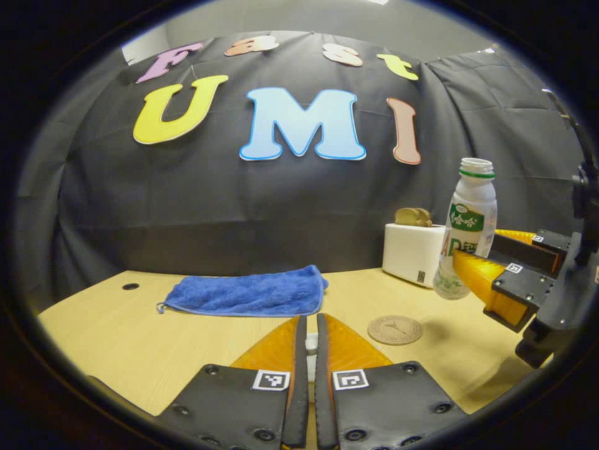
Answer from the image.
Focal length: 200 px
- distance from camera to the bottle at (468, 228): 16.3 cm
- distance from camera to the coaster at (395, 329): 25.5 cm
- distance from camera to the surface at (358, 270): 61.2 cm
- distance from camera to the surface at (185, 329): 26.1 cm
